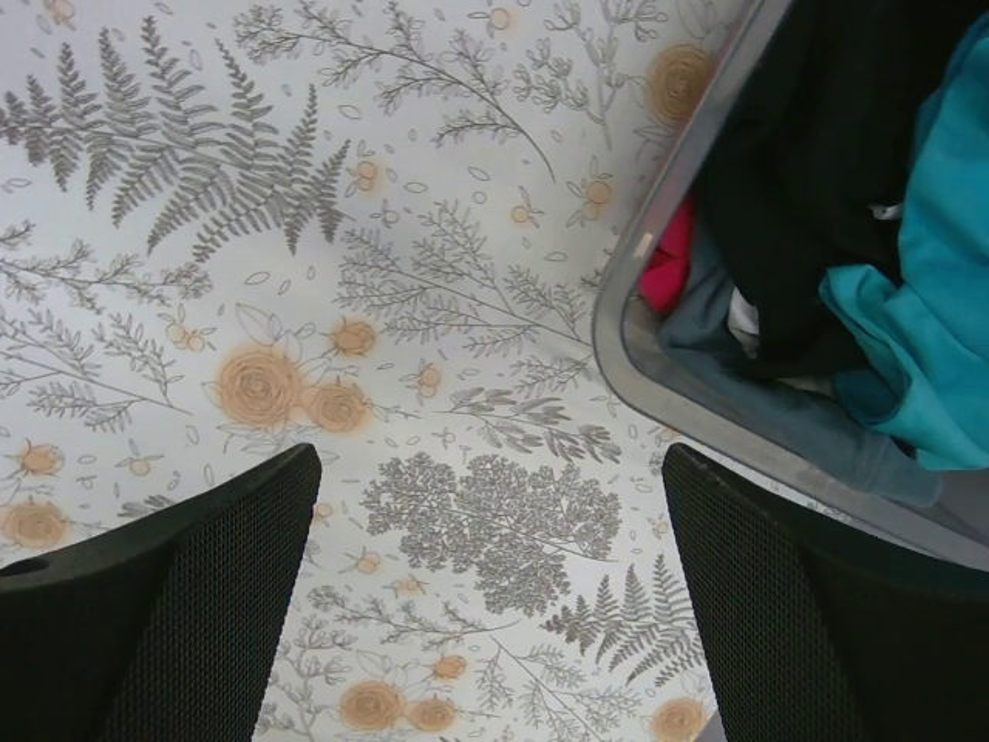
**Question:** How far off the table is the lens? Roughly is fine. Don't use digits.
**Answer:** twelve inches

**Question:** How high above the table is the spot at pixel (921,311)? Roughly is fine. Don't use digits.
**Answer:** four inches

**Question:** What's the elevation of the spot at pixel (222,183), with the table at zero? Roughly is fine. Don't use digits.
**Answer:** zero inches

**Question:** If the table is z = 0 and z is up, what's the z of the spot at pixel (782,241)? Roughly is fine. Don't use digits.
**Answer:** three inches

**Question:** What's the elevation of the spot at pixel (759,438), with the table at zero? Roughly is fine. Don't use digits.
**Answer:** three inches

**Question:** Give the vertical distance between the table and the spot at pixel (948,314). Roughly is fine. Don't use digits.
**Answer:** four inches

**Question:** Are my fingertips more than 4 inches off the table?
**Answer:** yes

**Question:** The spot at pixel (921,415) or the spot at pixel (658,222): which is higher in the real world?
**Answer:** the spot at pixel (921,415)

